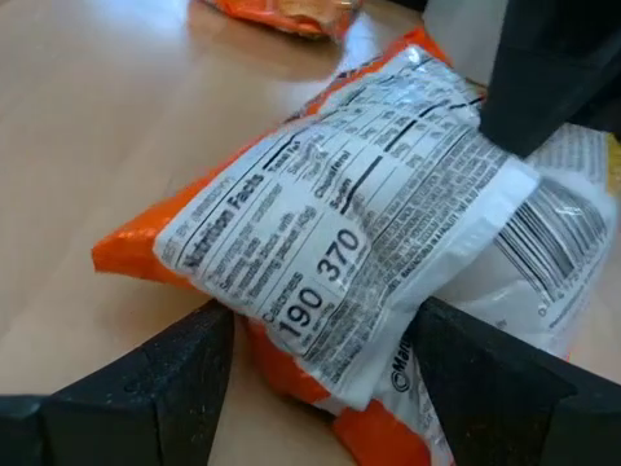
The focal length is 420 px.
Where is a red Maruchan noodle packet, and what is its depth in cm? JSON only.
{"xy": [370, 212], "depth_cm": 9.3}
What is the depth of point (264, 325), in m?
0.097
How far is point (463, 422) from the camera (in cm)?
8.1
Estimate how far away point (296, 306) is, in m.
0.092
